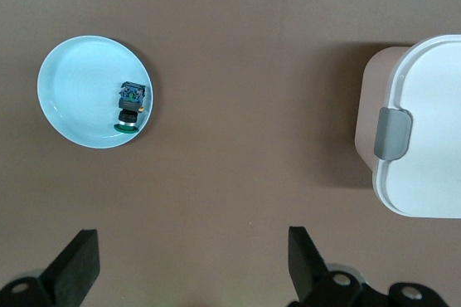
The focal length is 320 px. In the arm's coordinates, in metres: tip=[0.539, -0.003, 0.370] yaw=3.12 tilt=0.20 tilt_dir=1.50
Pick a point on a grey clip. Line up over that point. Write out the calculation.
Grey clip: pixel (391, 135)
Going straight down, the gripper lands at: (211, 84)
Error right in the picture ≈ 0.221 m
Error up in the picture ≈ -0.035 m
Picture right, in the arm's axes = (cos(yaw), sin(yaw)) = (cos(3.12), sin(3.12)) = (-1.000, 0.022)
Picture up, in the arm's axes = (-sin(yaw), cos(yaw)) = (-0.022, -1.000)
Move = error right × picture right + error up × picture up = 0.221 × (-1.000, 0.022) + (-0.035) × (-0.022, -1.000) = (-0.220, 0.040) m
Goal = tip + move = (0.539, -0.003) + (-0.220, 0.040) = (0.319, 0.037) m
Distance to move = √((-0.220)² + 0.040²) = 0.224 m
Lined up before the move (within 0.02 m)? 0.224 ≥ 0.02, so no
